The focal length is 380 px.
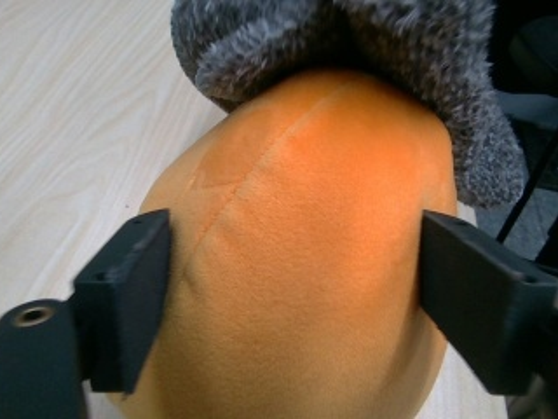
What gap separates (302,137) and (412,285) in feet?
0.140

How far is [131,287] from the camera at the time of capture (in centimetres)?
6.6

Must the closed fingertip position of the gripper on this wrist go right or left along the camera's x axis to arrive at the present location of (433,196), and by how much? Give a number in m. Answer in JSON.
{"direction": "right", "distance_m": 0.036}

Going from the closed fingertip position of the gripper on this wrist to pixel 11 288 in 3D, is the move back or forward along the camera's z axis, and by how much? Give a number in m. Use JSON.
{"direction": "forward", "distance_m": 0.068}

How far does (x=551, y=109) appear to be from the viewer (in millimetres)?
1332

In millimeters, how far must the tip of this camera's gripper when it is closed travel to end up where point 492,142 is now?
80

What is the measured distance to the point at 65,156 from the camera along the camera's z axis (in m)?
0.241

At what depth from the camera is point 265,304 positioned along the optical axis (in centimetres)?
7.6

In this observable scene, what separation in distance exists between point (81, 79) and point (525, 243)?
3.793 feet

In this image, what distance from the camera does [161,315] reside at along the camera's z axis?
8.0 cm

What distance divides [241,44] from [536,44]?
0.292 m

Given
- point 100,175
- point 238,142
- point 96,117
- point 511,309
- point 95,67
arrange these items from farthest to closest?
point 95,67, point 96,117, point 100,175, point 238,142, point 511,309

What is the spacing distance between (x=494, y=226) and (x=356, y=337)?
1176mm

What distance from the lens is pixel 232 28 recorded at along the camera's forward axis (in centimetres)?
11.1

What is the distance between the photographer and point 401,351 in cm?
8.7

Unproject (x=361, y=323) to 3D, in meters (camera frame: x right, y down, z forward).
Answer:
(0.017, 0.024, 0.079)

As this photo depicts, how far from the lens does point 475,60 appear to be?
0.338 feet

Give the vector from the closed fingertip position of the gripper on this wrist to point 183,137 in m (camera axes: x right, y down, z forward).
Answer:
(-0.070, -0.058, 0.147)

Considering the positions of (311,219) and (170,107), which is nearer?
(311,219)

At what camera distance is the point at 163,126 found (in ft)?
0.871

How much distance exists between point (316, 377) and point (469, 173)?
0.104 metres

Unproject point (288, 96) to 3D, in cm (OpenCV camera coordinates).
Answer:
(0.2, -2.7, 9.3)

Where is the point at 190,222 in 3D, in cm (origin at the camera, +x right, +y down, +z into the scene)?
(-2.0, 0.3, 8.4)

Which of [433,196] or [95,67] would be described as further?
[95,67]

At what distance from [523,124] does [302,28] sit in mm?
1557

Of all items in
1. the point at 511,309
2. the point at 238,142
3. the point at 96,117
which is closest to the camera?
the point at 511,309

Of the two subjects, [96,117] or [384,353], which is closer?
[384,353]
